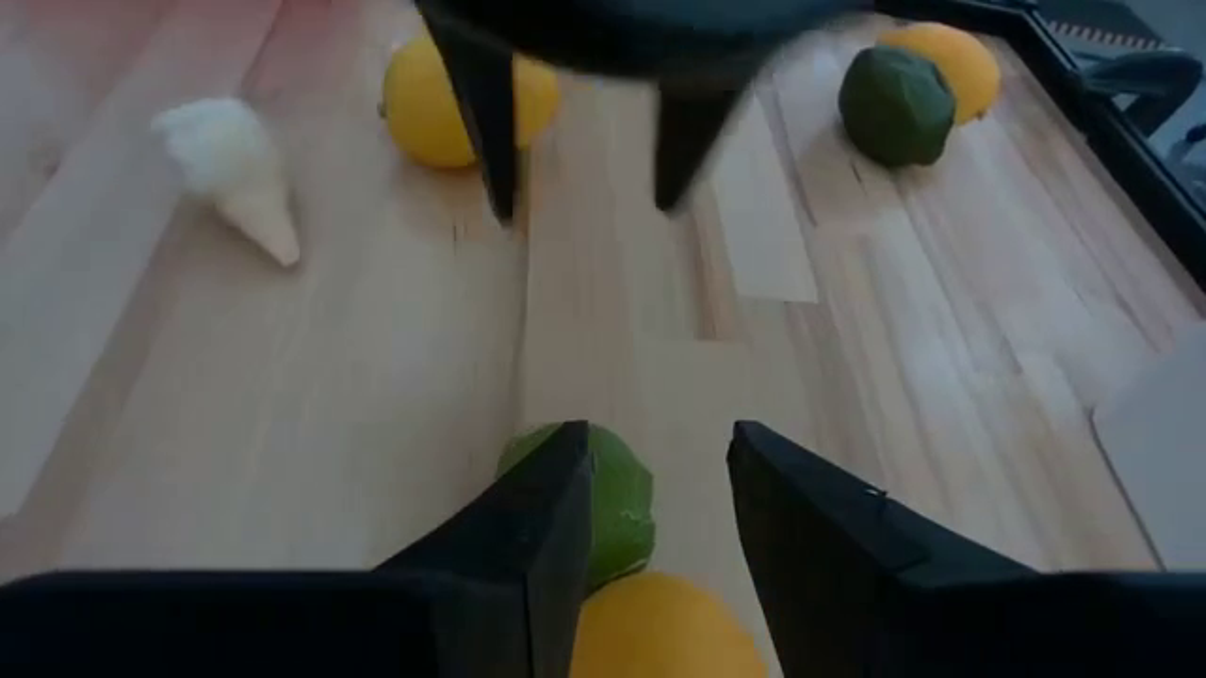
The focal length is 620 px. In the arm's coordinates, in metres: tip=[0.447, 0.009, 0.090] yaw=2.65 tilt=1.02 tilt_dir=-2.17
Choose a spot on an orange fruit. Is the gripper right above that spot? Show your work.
Orange fruit: pixel (649, 637)
Where the gripper would land: (609, 557)
Offset right in the image ≈ 0.007 m
Offset up in the image ≈ -0.021 m
Image right, in the arm's axes = (cos(yaw), sin(yaw)) = (cos(2.65), sin(2.65)) = (-0.882, 0.472)
Image up, in the arm's axes = (-sin(yaw), cos(yaw)) = (-0.472, -0.882)
Move = offset right * image right + offset up * image up = 0.007 * (-0.882, 0.472) + (-0.021) * (-0.472, -0.882) = (0.004, 0.022) m
New position = tip + move = (0.447, 0.009) + (0.004, 0.022) = (0.451, 0.031) m
Length of the move = sqrt(0.004^2 + 0.022^2) = 0.022 m
Lined up (within 0.02 m)? 0.022 >= 0.02, so no
